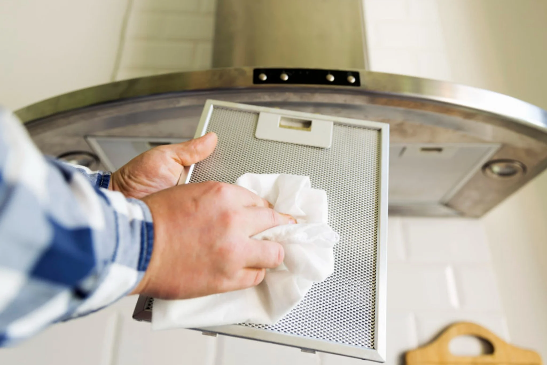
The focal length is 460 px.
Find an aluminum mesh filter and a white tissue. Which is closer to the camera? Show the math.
Aluminum mesh filter: at (346, 216), depth ≈ 53.4 cm
White tissue: at (278, 280), depth ≈ 47.2 cm
Comparison: 47.2 < 53.4
Closer to the camera: white tissue
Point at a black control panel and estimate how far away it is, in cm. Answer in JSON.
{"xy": [305, 76], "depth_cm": 66.5}
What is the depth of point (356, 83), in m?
0.650
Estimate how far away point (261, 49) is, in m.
0.871
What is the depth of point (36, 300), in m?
0.340
